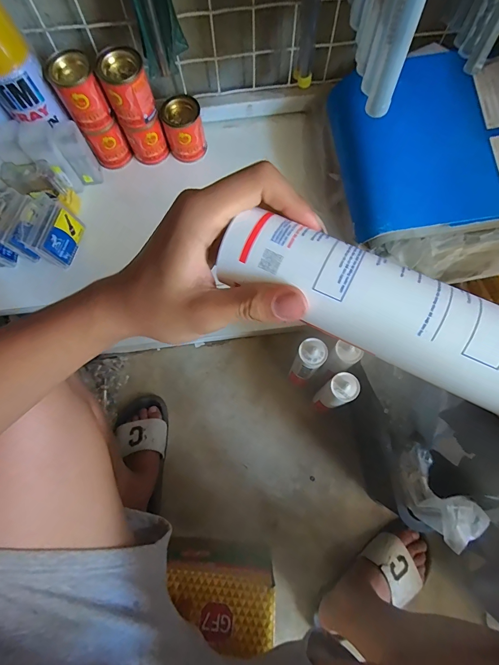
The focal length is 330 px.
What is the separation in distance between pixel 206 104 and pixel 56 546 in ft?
1.94

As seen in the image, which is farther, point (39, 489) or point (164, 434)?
point (164, 434)

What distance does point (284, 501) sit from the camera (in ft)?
2.30

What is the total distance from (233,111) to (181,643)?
714mm

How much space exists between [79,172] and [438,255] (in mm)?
514

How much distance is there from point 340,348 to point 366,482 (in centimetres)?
31.9

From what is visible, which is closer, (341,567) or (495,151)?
(495,151)

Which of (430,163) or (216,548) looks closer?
(430,163)

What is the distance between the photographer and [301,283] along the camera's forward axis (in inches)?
6.54

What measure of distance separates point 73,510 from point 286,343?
534 millimetres

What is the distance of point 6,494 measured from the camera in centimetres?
27.8

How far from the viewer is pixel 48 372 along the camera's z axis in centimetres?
22.8

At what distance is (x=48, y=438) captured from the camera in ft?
0.97

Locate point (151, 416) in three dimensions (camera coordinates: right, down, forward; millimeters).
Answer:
(-218, 186, 731)

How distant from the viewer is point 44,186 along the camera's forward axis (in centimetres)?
45.4

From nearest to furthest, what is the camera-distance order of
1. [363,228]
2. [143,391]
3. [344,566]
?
[363,228] < [344,566] < [143,391]

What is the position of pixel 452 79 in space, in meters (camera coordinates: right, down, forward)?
(0.266, -0.331, 0.431)

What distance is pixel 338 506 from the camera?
2.257ft

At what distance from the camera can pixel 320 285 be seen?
0.16 meters

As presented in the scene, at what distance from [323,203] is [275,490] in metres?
0.58

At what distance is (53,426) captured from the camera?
0.986 ft

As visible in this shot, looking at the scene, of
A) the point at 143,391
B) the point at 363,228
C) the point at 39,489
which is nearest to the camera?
the point at 39,489

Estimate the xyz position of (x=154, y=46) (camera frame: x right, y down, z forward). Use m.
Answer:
(-0.110, -0.330, 0.380)
